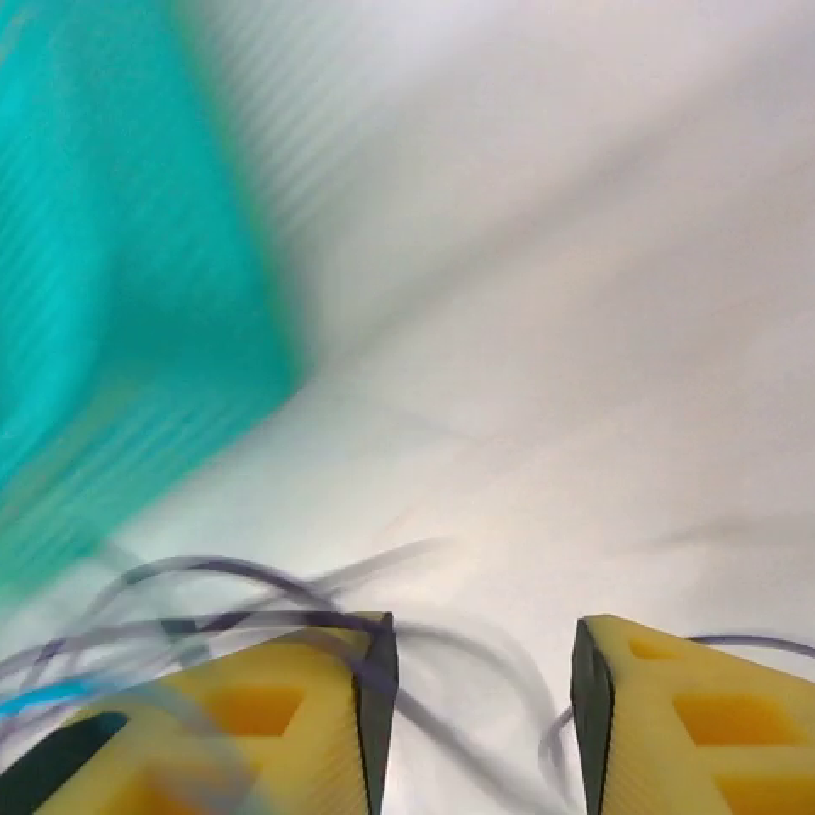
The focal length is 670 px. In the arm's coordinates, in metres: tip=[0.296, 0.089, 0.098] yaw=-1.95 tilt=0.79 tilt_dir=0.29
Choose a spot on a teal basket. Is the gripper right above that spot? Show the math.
Teal basket: at (112, 338)
Going straight down, the gripper lands at: (669, 579)
Offset right in the picture ≈ -0.095 m
Offset up in the picture ≈ 0.054 m
Picture right, in the arm's axes = (cos(yaw), sin(yaw)) = (cos(-1.95), sin(-1.95)) = (-0.370, -0.929)
Picture up, in the arm's axes = (-sin(yaw), cos(yaw)) = (0.929, -0.370)
Move = offset right × picture right + offset up × picture up = -0.095 × (-0.370, -0.929) + 0.054 × (0.929, -0.370) = (0.085, 0.068) m
Goal = tip + move = (0.296, 0.089) + (0.085, 0.068) = (0.381, 0.157) m
Length of the move = √(0.085² + 0.068²) = 0.109 m
Lined up (within 0.02 m)? 0.109 ≥ 0.02, so no
